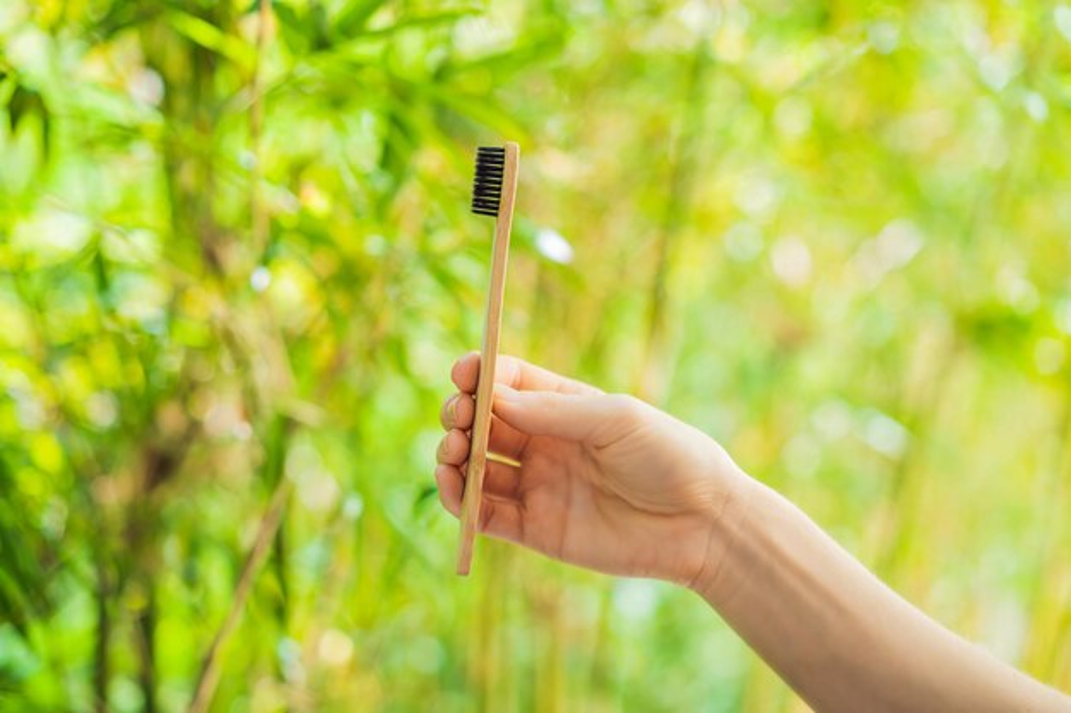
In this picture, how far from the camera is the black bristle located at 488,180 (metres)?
0.641 metres.

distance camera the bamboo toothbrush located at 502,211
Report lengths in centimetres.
59.6 centimetres.

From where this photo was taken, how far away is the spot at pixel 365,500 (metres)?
0.823 metres.

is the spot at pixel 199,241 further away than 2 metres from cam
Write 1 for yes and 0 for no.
0

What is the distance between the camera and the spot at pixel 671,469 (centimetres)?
66.9 centimetres.

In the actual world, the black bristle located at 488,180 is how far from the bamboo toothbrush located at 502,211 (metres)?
0.049 metres.

